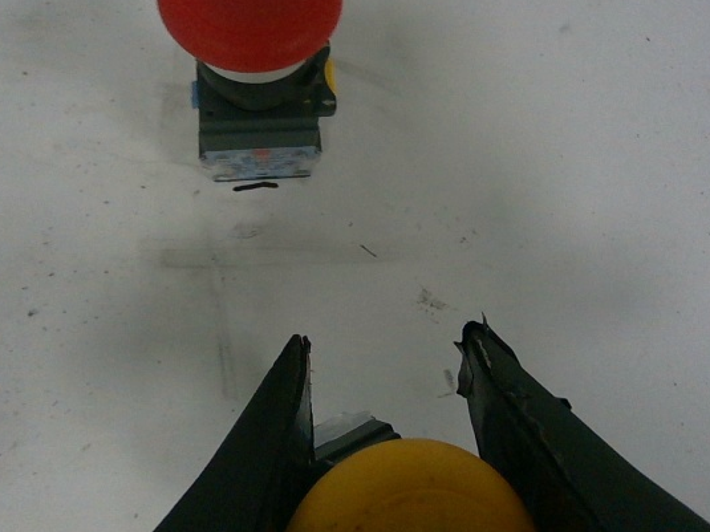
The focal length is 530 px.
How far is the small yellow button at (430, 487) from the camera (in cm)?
7.5
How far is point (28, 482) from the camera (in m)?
0.146
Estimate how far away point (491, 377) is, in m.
0.082
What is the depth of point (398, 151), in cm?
18.3
